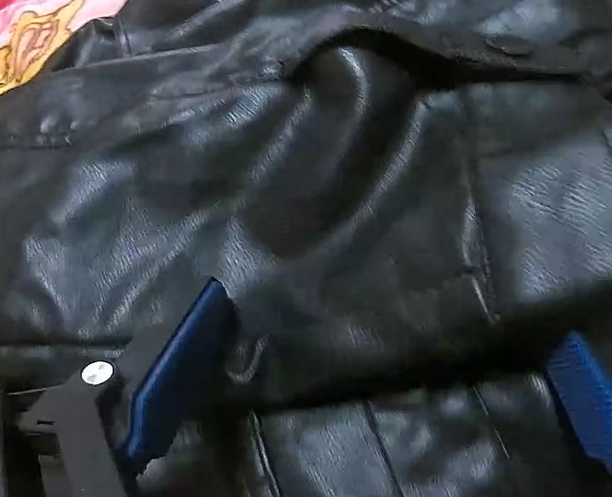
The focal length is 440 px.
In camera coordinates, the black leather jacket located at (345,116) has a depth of 0.125 meters.
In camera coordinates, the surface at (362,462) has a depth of 0.108 meters.
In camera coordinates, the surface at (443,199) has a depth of 0.113 meters.
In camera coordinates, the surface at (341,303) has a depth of 0.115 meters.
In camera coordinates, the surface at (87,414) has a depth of 0.071 meters.
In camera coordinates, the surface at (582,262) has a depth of 0.089 meters.
